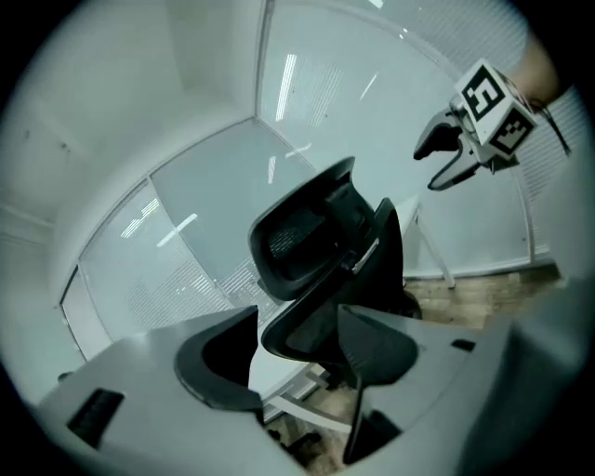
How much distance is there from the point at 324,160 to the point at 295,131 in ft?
1.298

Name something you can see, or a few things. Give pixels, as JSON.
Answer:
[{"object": "chair", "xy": [317, 231]}]

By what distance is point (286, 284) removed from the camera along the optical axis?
10.32 inches

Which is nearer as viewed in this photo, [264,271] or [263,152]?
[264,271]

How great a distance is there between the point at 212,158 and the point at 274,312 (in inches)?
55.67

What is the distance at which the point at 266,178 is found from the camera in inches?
44.91

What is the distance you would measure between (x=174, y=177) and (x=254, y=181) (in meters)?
0.743

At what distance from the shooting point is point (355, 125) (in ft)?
2.376

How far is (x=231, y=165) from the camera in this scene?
1.092 metres

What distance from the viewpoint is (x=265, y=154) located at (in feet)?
3.922

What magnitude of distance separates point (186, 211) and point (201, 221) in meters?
0.165

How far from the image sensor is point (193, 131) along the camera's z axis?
1053 millimetres

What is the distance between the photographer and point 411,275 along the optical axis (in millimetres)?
1158

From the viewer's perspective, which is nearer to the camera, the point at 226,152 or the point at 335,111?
the point at 335,111

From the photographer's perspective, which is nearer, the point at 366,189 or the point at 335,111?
the point at 335,111

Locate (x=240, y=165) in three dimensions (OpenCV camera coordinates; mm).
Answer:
(-512, -650, 1112)

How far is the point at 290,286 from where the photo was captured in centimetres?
26.1

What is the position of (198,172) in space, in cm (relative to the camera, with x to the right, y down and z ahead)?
(-86.5, -57.2, 100.5)
